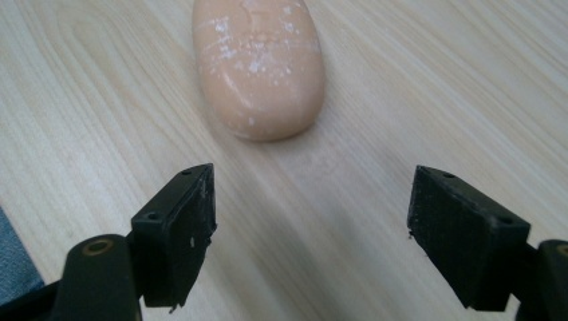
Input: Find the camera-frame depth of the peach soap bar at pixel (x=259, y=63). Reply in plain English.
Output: The peach soap bar at pixel (x=259, y=63) lies at roughly 4.8 inches from the camera.
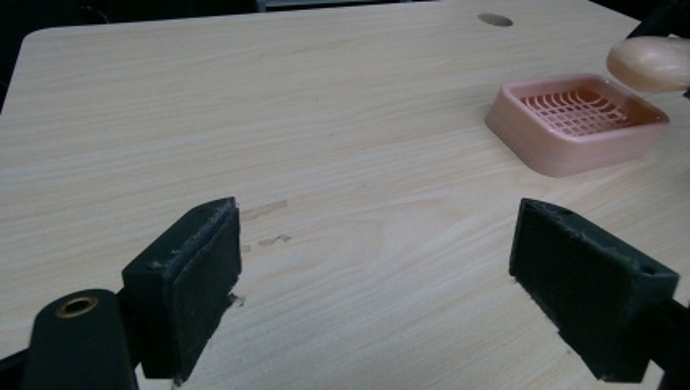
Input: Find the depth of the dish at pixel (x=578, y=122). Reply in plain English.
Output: The dish at pixel (x=578, y=122) lies at roughly 11.5 inches from the camera.
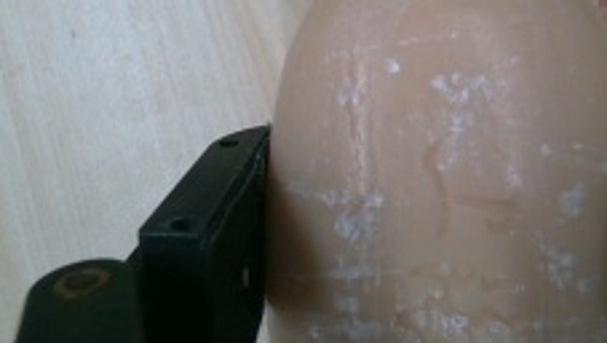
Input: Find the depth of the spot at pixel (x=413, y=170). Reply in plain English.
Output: The spot at pixel (x=413, y=170) lies at roughly 2.8 inches from the camera.
